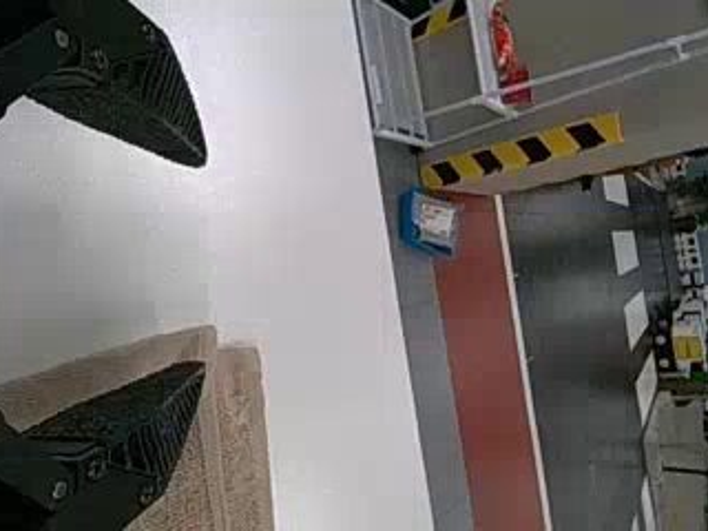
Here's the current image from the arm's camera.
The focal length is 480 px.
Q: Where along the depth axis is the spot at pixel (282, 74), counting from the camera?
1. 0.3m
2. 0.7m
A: 1.
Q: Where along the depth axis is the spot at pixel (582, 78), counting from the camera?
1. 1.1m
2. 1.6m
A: 2.
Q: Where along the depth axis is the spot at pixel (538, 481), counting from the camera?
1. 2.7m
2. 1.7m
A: 1.
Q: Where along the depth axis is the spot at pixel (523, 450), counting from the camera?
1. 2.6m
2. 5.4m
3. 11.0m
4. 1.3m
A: 1.
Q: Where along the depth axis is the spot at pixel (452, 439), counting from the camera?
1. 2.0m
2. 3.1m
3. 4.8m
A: 1.
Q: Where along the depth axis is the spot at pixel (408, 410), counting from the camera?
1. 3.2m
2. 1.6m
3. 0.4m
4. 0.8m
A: 3.
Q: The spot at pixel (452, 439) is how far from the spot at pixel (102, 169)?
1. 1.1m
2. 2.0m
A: 2.
